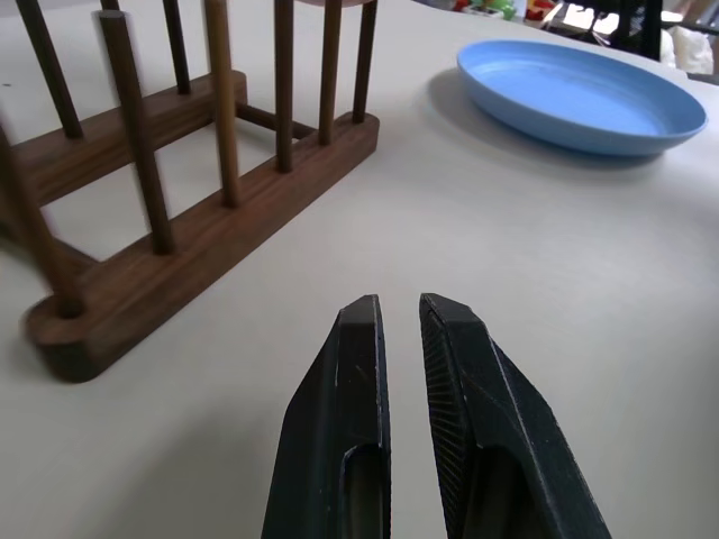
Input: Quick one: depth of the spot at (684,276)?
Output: ~22.9cm
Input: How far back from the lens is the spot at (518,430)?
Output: ~6.3cm
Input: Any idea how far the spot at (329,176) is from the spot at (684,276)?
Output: ~19.7cm
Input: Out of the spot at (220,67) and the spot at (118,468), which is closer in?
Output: the spot at (118,468)
